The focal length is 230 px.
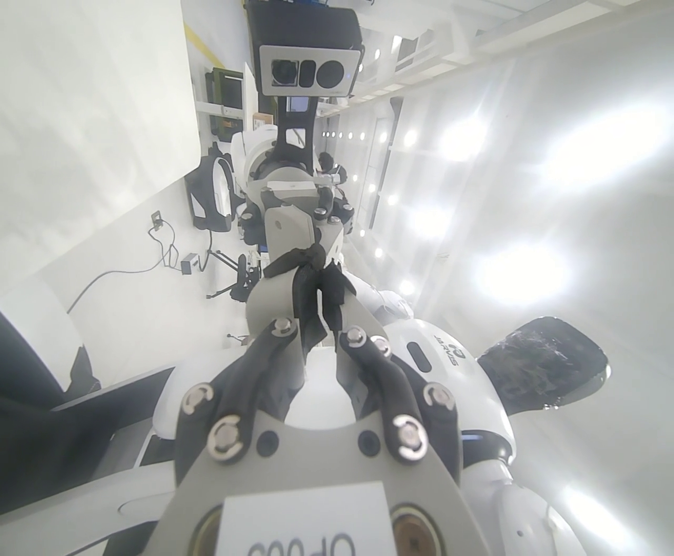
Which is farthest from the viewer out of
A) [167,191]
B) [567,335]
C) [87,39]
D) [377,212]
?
[377,212]

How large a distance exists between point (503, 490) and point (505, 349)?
29.8 cm

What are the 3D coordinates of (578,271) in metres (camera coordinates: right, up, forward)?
(3.541, 0.069, 3.256)

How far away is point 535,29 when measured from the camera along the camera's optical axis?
346.0 cm

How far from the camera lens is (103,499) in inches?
13.18

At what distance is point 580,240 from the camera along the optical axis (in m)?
3.23

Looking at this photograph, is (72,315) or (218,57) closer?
(72,315)

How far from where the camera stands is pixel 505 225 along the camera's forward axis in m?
4.00

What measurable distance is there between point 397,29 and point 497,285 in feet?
18.08

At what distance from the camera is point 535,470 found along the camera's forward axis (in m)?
3.33

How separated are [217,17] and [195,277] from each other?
3.18 metres

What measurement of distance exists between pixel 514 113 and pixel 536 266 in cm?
249.5

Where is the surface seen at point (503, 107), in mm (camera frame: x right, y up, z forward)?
(3017, 2834, 3939)

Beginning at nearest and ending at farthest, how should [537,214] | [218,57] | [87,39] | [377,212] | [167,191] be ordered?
[87,39], [167,191], [218,57], [537,214], [377,212]

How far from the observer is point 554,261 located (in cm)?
347.5

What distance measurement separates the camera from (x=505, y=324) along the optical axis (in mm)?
4063

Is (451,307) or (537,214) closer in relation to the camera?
(537,214)

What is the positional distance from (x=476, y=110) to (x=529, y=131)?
3.578 feet

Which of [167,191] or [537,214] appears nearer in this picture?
[167,191]

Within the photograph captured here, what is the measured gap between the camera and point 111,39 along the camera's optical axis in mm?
281

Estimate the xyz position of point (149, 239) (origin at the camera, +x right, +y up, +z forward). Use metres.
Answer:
(-1.240, 0.259, 1.663)

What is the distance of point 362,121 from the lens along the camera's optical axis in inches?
257.70

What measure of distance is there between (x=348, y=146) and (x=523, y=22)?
4109 millimetres
